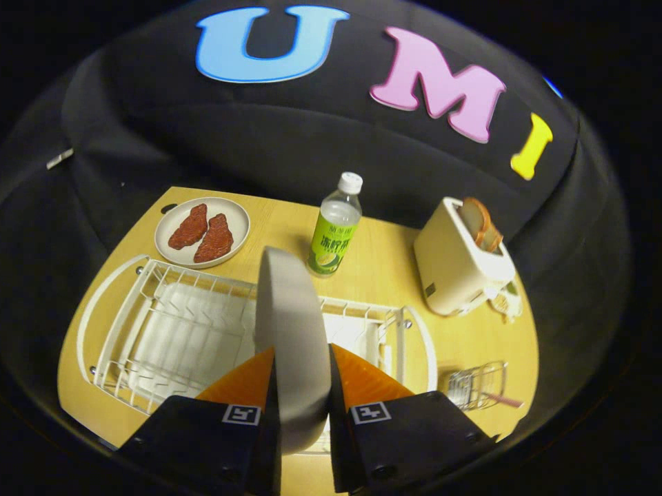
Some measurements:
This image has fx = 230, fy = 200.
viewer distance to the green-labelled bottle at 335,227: 12.2 inches
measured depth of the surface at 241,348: 10.3 inches
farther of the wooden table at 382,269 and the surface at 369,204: The surface at 369,204
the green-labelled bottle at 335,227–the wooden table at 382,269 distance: 7.5 inches
